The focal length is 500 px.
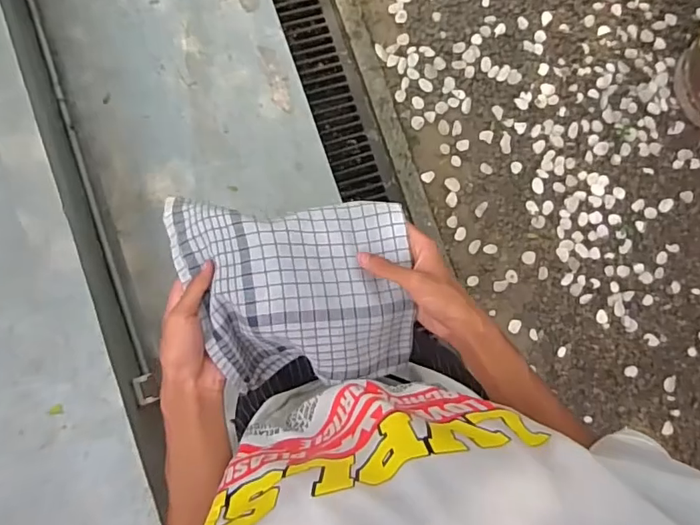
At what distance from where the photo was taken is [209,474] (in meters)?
0.473

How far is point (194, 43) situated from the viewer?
1603mm

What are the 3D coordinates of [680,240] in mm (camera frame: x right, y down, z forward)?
(1272, -86, 1836)

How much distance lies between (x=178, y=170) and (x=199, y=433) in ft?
3.998

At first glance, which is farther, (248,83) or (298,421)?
(248,83)

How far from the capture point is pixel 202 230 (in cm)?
50.8

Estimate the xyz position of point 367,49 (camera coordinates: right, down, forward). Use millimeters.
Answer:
(70, -809, 1910)

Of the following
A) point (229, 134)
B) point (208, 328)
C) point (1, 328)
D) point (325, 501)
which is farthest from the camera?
point (229, 134)

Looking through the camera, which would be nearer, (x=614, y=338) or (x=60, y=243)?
(x=60, y=243)

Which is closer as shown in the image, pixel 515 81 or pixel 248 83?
pixel 248 83

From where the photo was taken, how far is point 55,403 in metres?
1.170

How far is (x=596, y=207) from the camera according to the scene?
6.056ft

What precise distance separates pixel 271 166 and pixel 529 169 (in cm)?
96.8

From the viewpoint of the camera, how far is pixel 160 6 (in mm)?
1612

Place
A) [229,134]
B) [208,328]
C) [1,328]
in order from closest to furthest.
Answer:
[208,328]
[1,328]
[229,134]

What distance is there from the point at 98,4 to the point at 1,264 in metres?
0.915

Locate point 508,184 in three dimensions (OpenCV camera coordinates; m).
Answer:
(0.599, -0.293, 1.851)

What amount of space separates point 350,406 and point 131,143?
1.377 meters

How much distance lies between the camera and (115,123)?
156.7cm

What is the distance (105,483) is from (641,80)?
2.192 metres

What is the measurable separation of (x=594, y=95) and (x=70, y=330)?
188.4 cm

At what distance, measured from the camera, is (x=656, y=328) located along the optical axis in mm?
1821

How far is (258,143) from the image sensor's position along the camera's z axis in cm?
155.7
